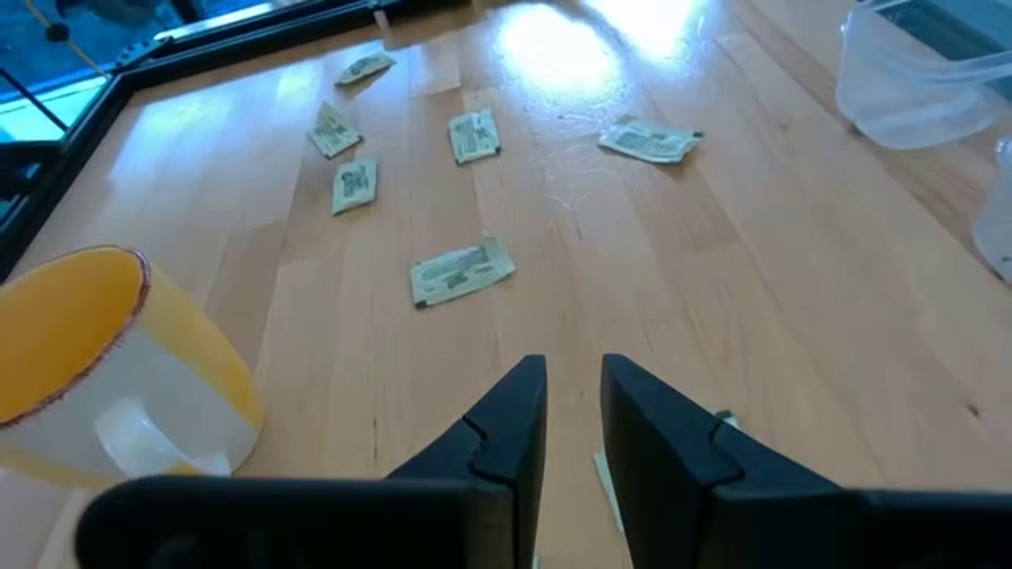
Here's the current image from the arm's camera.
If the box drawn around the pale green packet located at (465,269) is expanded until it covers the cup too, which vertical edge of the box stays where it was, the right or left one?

right

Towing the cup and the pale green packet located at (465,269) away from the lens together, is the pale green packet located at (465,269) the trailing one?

no

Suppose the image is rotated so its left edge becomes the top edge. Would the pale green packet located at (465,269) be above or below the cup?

below

